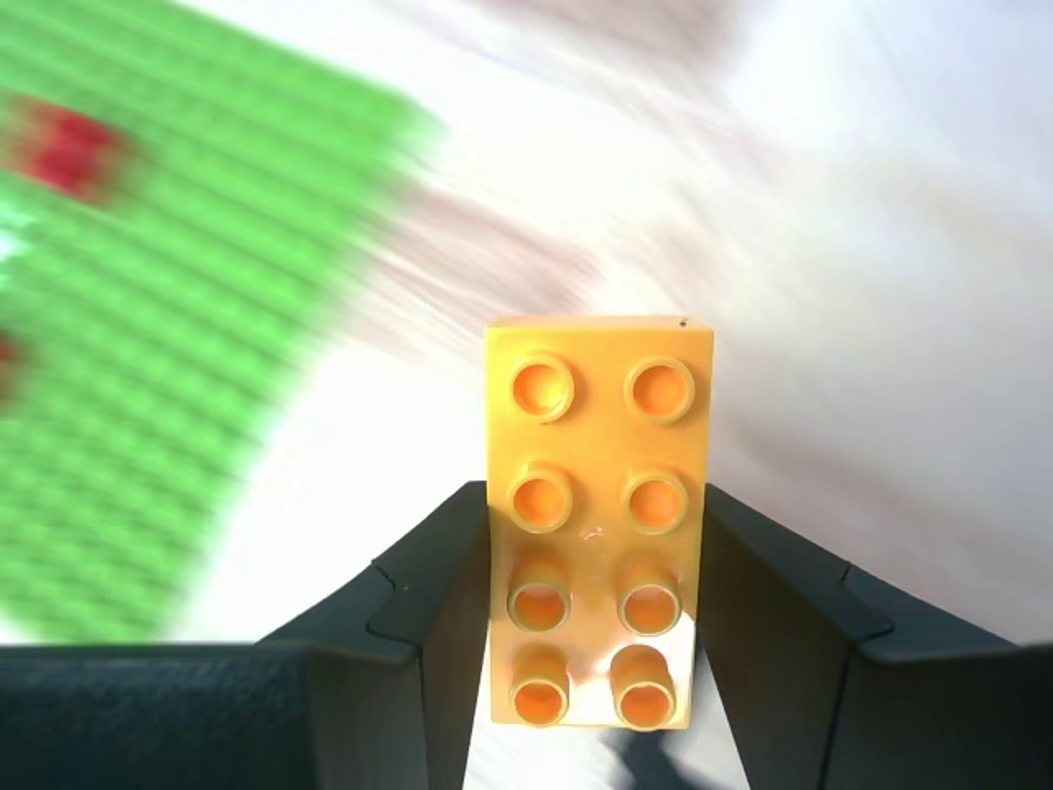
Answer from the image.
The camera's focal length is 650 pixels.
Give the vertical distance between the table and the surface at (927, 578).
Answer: 0.0 inches
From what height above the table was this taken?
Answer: 9.2 inches
